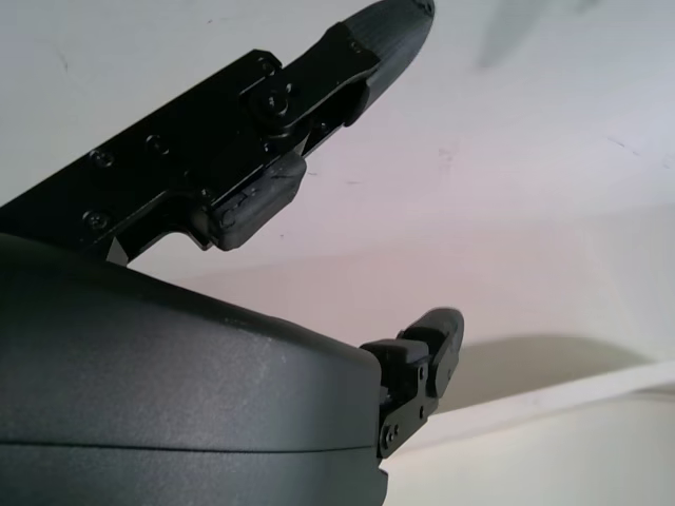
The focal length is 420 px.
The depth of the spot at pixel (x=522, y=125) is 42 cm.
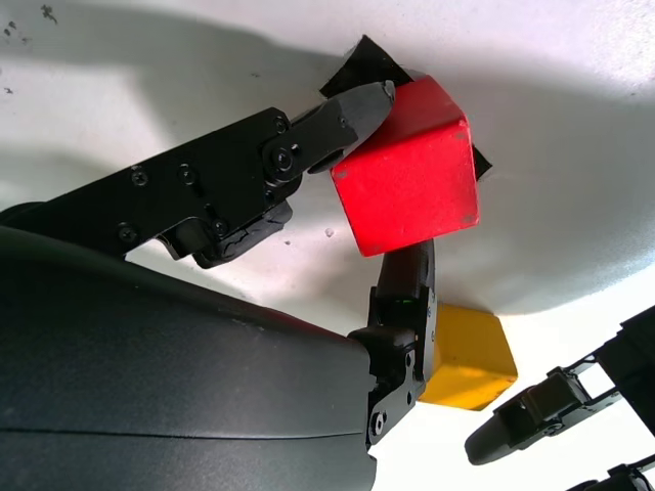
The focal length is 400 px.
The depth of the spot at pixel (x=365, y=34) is 15 cm.
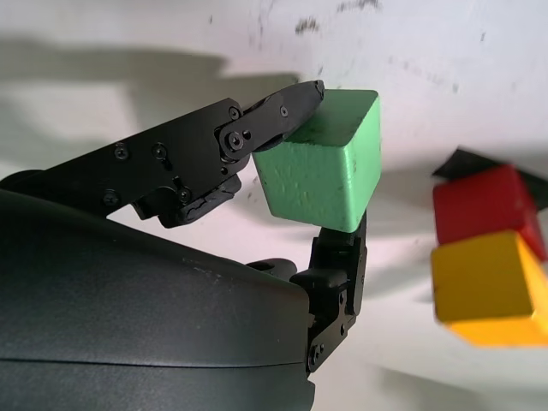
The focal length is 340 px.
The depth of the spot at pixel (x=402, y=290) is 36 cm.
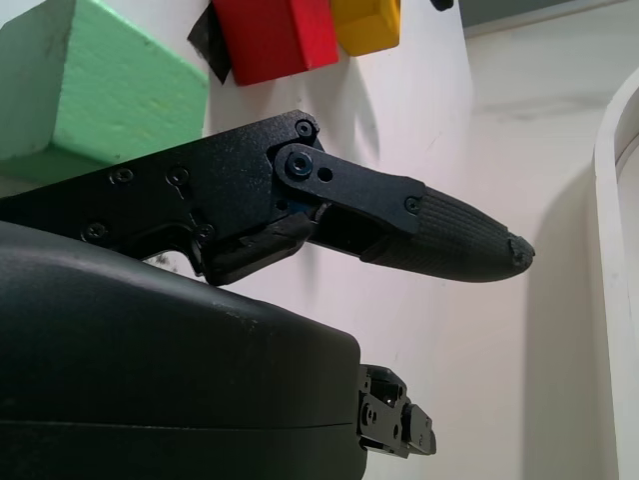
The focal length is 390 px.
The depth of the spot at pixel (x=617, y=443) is 45 cm.
